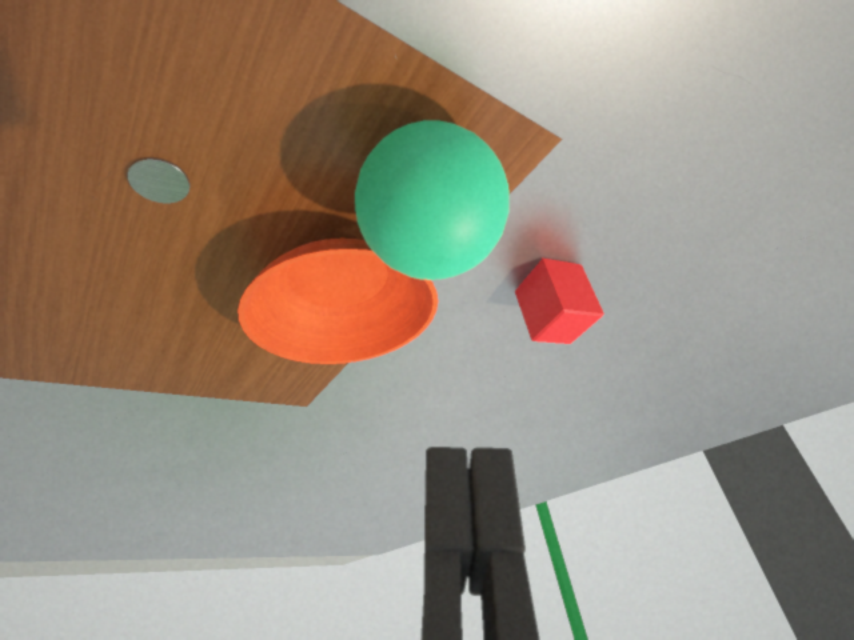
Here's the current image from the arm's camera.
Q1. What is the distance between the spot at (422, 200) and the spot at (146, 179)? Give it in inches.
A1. approximately 5.0 in

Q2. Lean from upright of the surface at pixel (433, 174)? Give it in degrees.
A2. approximately 27 deg

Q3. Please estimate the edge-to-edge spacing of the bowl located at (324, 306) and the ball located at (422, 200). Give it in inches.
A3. approximately 0.2 in

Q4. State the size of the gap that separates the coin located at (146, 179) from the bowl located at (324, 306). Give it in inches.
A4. approximately 1.8 in

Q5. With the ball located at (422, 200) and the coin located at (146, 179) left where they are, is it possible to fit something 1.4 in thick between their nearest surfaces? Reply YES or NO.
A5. YES

